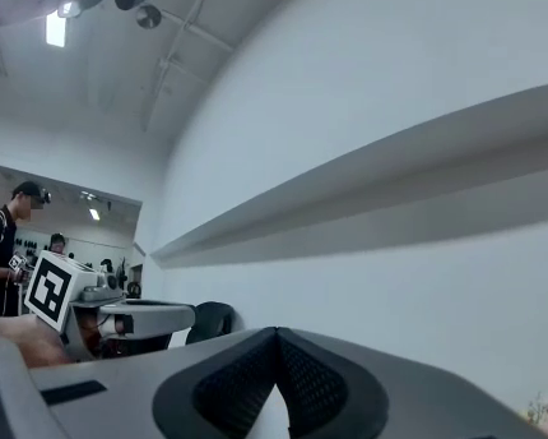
Input: Estimate the distance between the camera and point (x=287, y=264). Use cm. Leave out the unit.
Output: 60.7
Input: Point (x=324, y=343) — depth in cm? Leave out the unit.
Output: 8.1
Input: How do point (x=310, y=254) and point (x=190, y=315) compare, which is closer to the camera?
Output: point (x=190, y=315)
Input: What's the camera depth reading for point (x=148, y=95) in cm? Leave out the unit.
Output: 200.2
Input: Could you work out the distance between point (x=287, y=264) and point (x=310, y=254) in cm? Leave out the unit.
Output: 9.7
Input: Point (x=212, y=204) or point (x=268, y=163): which one is nearer the camera?
Output: point (x=268, y=163)
Input: What distance is there between point (x=148, y=95) and point (x=212, y=204) in cm? Leave out the unit.
Output: 236.2
Input: Distance of point (x=268, y=163) relative to point (x=190, y=315) in cm? Leave out the unit.
Output: 43.5
